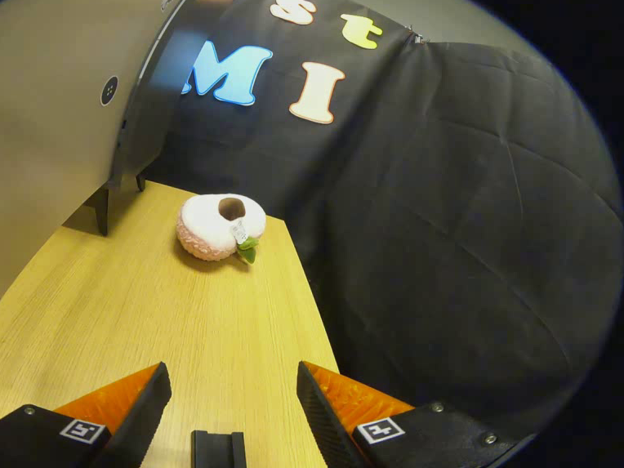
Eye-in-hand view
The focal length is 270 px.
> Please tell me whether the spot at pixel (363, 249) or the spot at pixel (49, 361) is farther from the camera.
spot at pixel (363, 249)
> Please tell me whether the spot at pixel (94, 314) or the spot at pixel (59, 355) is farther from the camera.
spot at pixel (94, 314)
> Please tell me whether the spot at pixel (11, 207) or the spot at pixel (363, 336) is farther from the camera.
spot at pixel (363, 336)
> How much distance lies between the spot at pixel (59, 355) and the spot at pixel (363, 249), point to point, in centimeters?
82.0
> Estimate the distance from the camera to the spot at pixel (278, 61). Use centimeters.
75.2
